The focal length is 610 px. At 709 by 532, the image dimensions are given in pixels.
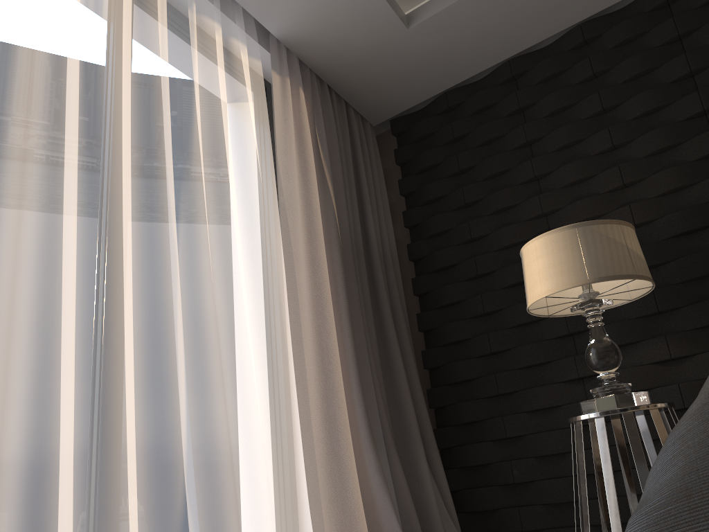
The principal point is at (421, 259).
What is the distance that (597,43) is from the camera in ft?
9.86

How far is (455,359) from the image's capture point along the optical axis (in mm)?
3086

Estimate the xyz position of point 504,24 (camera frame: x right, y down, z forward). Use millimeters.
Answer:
(408, -1154, 2988)

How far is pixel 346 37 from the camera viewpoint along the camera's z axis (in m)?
2.92

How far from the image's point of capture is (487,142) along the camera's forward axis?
3234 millimetres

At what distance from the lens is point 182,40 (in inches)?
89.2

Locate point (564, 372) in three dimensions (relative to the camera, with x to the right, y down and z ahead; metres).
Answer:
(0.64, 0.50, 2.73)

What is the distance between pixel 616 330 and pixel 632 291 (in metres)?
0.33

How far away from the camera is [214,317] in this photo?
2.02 m

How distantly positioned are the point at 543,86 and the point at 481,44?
1.25ft

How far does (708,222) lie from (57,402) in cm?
237

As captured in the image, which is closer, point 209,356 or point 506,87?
point 209,356

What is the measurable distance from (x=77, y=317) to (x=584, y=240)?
61.7 inches

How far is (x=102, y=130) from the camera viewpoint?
1.79 m

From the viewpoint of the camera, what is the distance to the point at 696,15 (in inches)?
108

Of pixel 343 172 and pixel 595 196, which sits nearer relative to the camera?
pixel 595 196

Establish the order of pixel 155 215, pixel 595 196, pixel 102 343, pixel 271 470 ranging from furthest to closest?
pixel 595 196
pixel 271 470
pixel 155 215
pixel 102 343

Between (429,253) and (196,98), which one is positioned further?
(429,253)

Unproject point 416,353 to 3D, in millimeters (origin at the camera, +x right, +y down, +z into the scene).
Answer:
(-28, 505, 3287)

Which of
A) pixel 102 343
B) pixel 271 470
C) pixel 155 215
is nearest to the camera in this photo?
pixel 102 343

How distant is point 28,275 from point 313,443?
1.21 metres

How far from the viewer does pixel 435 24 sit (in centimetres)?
292

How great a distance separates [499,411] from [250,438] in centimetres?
128
